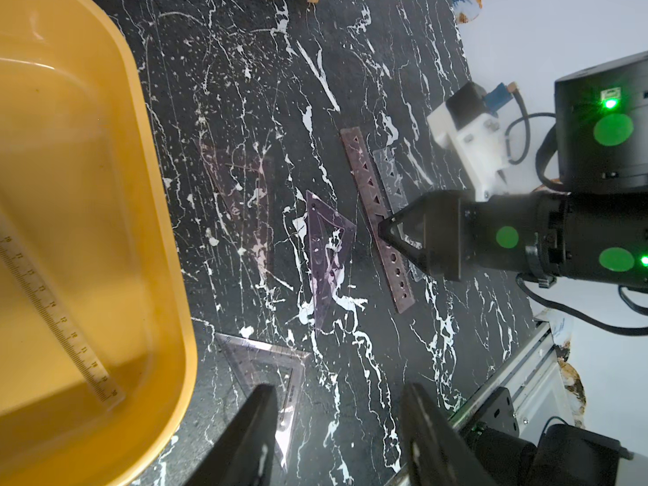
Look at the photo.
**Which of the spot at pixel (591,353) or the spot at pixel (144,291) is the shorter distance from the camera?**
The spot at pixel (144,291).

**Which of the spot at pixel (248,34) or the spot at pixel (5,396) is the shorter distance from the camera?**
The spot at pixel (5,396).

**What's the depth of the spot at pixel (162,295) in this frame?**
18.7cm.

